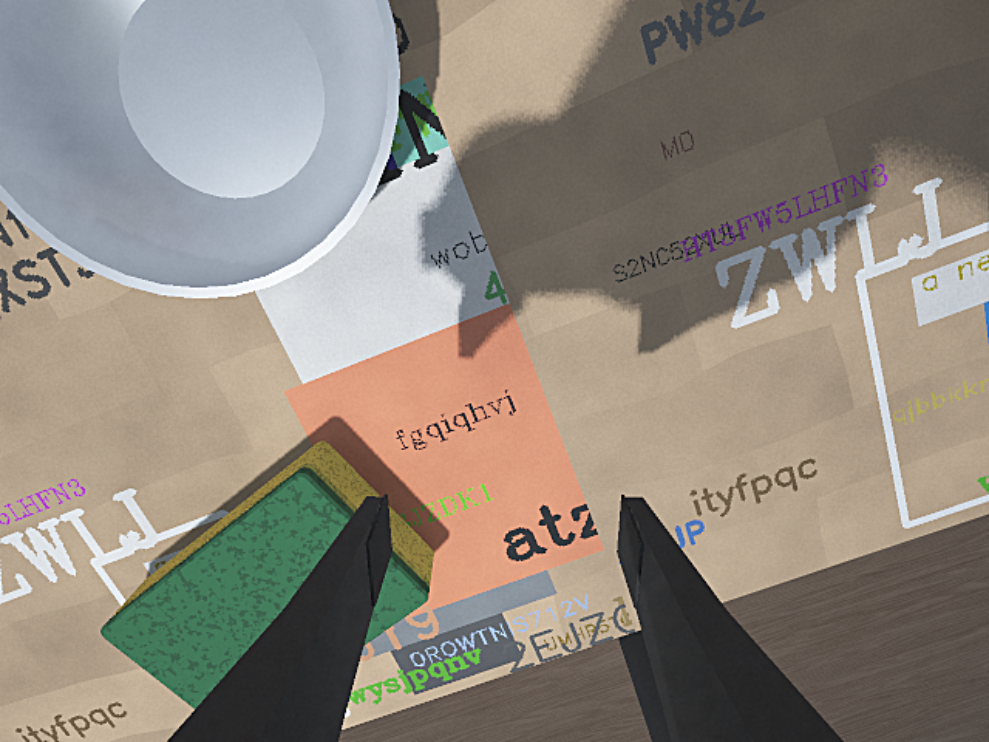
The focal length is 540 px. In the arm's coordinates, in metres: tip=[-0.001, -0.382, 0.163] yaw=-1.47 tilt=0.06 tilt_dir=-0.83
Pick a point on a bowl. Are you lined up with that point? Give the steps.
Bowl: pixel (195, 133)
Going straight down, the gripper lands at: (494, 409)
Offset right in the picture ≈ -0.093 m
Offset up in the picture ≈ 0.095 m
Picture right, in the arm's axes = (cos(yaw), sin(yaw)) = (cos(-1.47), sin(-1.47)) = (0.101, -0.995)
Picture up, in the arm's axes = (-sin(yaw), cos(yaw)) = (0.995, 0.101)
Move = offset right × picture right + offset up × picture up = -0.093 × (0.101, -0.995) + 0.095 × (0.995, 0.101) = (0.085, 0.102) m
Target = tip + move = (-0.001, -0.382) + (0.085, 0.102) = (0.084, -0.280) m
Length of the move = √(0.085² + 0.102²) = 0.133 m
Lined up (within 0.02 m)? 0.133 ≥ 0.02, so no
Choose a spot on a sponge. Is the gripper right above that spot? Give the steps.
Sponge: pixel (258, 575)
Going straight down, the gripper lands at: (494, 409)
Offset right in the picture ≈ -0.083 m
Offset up in the picture ≈ -0.049 m
Picture right, in the arm's axes = (cos(yaw), sin(yaw)) = (cos(-1.47), sin(-1.47)) = (0.101, -0.995)
Picture up, in the arm's axes = (-sin(yaw), cos(yaw)) = (0.995, 0.101)
Move = offset right × picture right + offset up × picture up = -0.083 × (0.101, -0.995) + (-0.049) × (0.995, 0.101) = (-0.057, 0.078) m
Target = tip + move = (-0.001, -0.382) + (-0.057, 0.078) = (-0.058, -0.304) m
Length of the move = √((-0.057)² + 0.078²) = 0.097 m
Lined up (within 0.02 m)? 0.097 ≥ 0.02, so no
